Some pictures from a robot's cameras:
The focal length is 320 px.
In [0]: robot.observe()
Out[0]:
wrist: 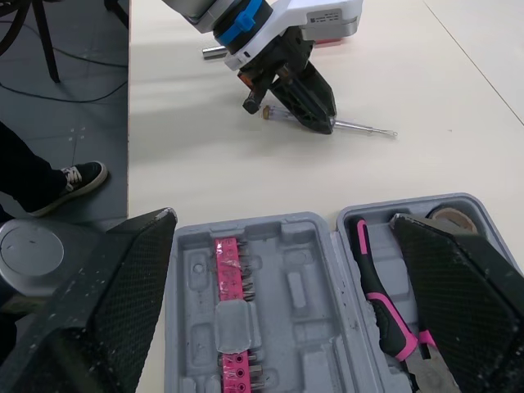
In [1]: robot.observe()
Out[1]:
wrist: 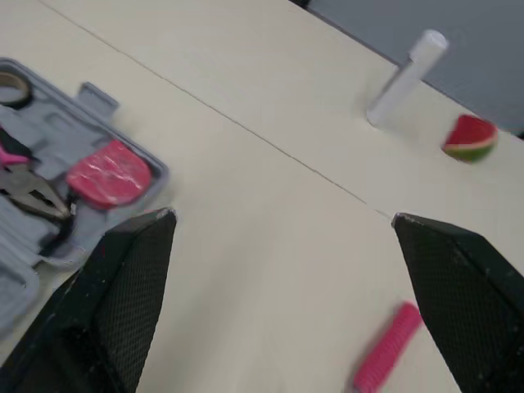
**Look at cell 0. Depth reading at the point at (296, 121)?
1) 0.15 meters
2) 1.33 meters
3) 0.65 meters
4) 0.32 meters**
4)

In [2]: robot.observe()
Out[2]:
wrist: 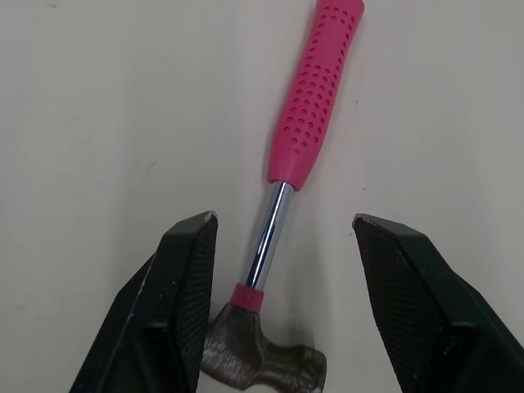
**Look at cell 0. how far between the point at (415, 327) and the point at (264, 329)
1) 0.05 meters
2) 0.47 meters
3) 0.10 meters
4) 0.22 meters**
3)

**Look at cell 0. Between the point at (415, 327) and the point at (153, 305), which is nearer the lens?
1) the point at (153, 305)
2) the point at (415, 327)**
1)

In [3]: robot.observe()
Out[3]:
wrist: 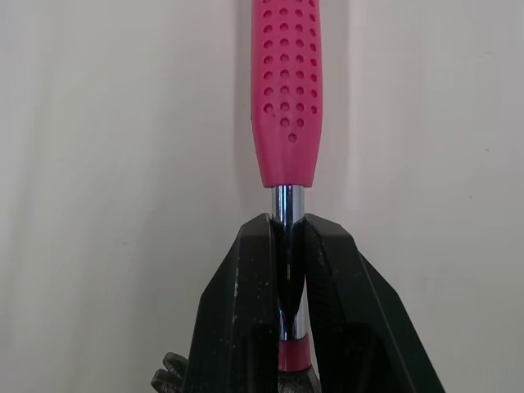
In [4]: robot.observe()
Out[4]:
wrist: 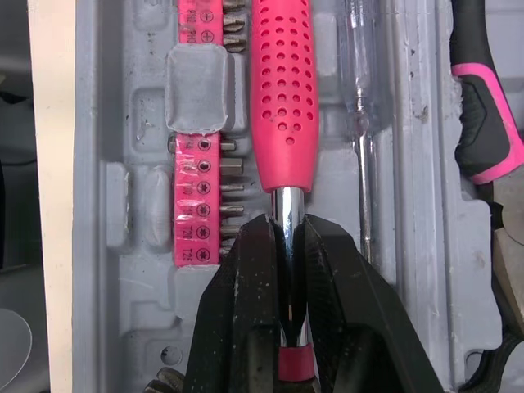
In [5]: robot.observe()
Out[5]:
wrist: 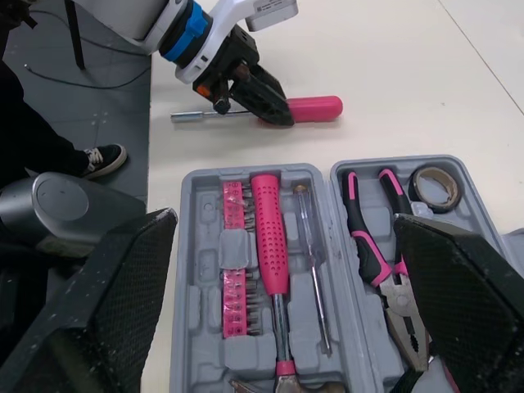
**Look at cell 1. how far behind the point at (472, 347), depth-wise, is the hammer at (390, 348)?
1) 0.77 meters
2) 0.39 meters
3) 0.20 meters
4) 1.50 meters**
3)

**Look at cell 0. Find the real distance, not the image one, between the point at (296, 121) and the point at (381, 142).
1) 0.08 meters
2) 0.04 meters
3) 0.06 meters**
1)

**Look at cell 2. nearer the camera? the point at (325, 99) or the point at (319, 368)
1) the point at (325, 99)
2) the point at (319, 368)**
2)

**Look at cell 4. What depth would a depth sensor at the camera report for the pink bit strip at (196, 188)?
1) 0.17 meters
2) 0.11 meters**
2)

